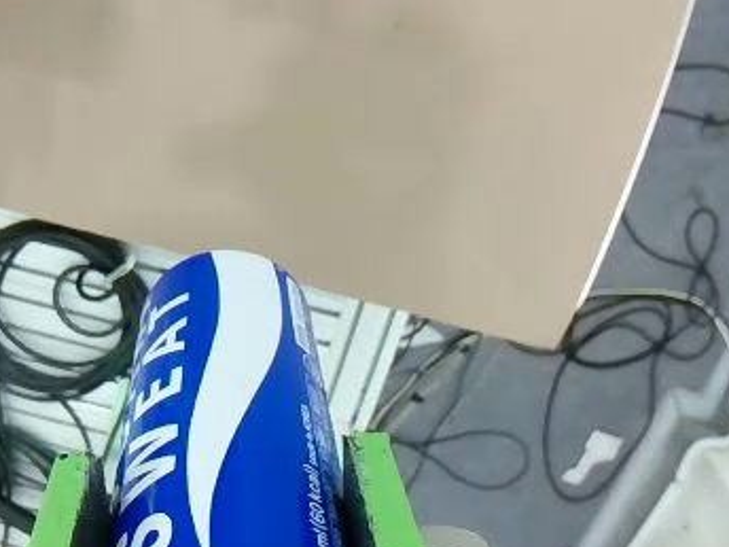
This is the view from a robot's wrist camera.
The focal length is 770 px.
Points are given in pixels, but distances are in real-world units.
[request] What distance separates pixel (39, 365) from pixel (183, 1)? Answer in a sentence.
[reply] The actual distance between pixel (39, 365) and pixel (183, 1) is close to 1.3 feet.
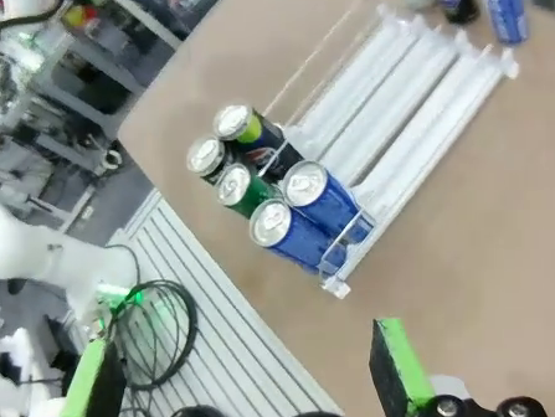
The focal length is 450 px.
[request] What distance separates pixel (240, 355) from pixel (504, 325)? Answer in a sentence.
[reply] The actual distance between pixel (240, 355) and pixel (504, 325) is close to 1.6 feet.
